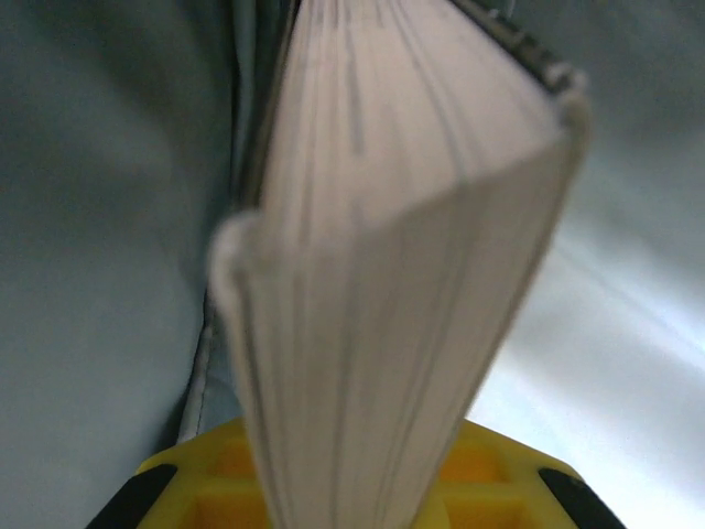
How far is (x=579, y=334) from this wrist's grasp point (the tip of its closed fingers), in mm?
108

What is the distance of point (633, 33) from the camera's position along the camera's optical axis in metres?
0.125

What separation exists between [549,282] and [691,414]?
2.34 inches

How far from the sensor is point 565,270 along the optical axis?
15.9 centimetres

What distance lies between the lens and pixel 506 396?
19.3cm

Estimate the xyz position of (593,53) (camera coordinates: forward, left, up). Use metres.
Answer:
(0.135, -0.077, 0.067)

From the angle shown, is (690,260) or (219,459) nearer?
(219,459)

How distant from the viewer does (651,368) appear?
142 millimetres

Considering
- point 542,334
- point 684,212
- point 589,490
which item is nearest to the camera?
point 589,490

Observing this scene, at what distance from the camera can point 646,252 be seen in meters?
0.137

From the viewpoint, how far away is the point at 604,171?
0.464 feet

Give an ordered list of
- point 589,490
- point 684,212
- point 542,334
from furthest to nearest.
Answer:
point 542,334 → point 684,212 → point 589,490

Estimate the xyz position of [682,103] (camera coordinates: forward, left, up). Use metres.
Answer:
(0.121, -0.094, 0.046)

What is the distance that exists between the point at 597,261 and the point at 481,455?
0.355ft

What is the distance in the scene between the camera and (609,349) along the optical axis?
0.153 meters

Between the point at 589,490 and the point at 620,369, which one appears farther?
the point at 620,369

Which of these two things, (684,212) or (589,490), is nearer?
(589,490)

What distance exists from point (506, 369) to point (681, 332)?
0.232 feet

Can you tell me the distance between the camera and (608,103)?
135 mm

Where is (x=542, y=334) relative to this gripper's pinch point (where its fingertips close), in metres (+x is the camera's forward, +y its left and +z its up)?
(0.079, -0.076, 0.006)

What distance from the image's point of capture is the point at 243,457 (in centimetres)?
7.2

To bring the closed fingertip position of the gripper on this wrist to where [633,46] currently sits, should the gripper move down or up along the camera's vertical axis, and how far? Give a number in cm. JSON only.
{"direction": "up", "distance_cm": 9.8}

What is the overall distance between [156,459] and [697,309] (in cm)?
14.8

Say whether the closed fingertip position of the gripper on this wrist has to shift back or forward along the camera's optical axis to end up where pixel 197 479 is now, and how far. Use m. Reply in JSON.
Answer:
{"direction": "back", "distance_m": 0.034}

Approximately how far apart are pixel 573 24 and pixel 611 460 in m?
0.154

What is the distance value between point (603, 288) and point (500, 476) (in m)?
0.112

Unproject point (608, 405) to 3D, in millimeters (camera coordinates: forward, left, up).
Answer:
(157, -94, -51)
